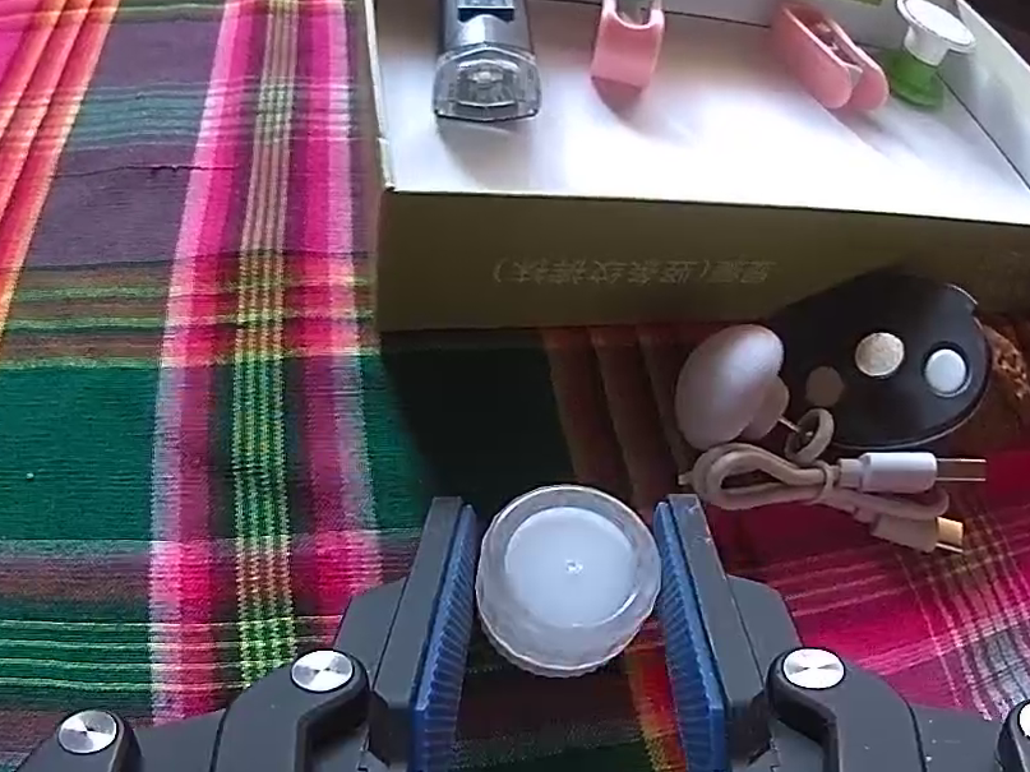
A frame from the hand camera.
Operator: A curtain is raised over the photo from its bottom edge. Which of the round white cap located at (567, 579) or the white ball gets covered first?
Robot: the round white cap
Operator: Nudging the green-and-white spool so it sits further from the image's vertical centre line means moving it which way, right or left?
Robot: right
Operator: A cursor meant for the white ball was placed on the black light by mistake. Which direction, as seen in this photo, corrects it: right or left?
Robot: right
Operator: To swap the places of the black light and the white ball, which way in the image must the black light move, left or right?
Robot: right
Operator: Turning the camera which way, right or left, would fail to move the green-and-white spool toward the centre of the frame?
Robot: left
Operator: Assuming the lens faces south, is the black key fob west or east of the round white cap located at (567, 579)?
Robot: west
